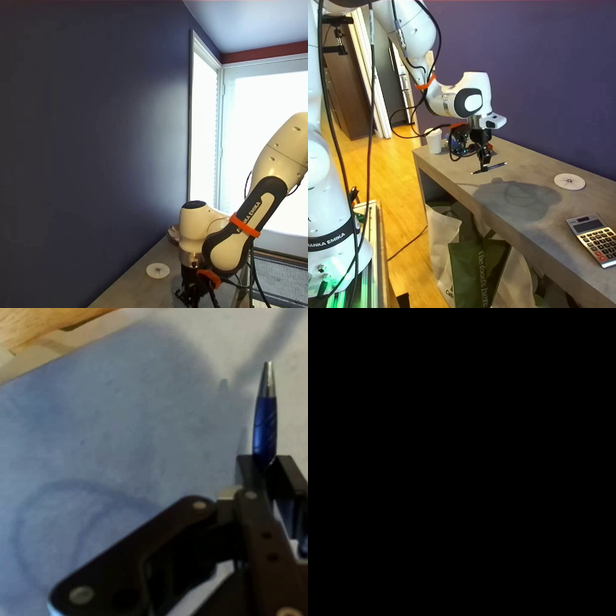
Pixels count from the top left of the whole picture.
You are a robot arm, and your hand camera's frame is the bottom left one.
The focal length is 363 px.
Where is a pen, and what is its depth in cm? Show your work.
Location: (265, 426)
Edge pixels: (263, 469), (266, 362)
Size in the image = sqrt((266 - 263)^2 + (469 - 362)^2) = 107 px
Actual size ≈ 5.1 cm
Depth = focal length * actual size / size in the image = 363 * 5.1 / 107 = 17.3 cm
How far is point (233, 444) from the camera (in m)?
0.24
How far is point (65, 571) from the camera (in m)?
0.29
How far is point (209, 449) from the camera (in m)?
0.24
